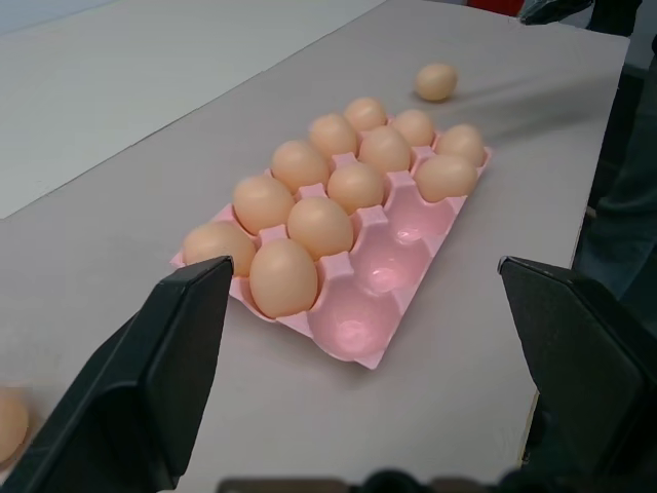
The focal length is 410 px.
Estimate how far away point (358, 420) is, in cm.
20.0
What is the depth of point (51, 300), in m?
0.248
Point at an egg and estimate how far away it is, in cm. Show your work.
Pixel: (283, 272)
Opposite edges: (276, 239), (290, 315)
Size in the image = √((290 - 276)² + (315 - 239)²) = 77 px
Actual size ≈ 4.2 cm
Distance from the camera = focal length × actual size / size in the image = 410 × 4.2 / 77 = 22.4 cm
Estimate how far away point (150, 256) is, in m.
0.275
